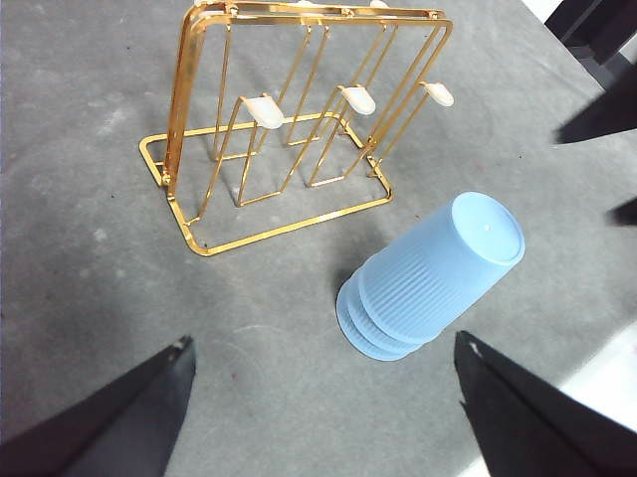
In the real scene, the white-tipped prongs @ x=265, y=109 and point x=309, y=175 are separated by 19 cm, point to point.
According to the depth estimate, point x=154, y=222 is 37 cm from the camera.
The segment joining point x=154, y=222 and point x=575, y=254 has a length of 49 cm.
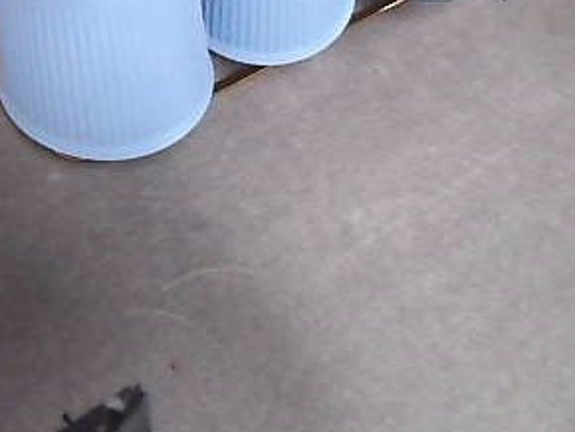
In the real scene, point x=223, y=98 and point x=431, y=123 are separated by 10 cm, point to point.
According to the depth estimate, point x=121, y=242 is 39 cm from the camera.
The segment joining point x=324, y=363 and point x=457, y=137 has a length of 13 cm.
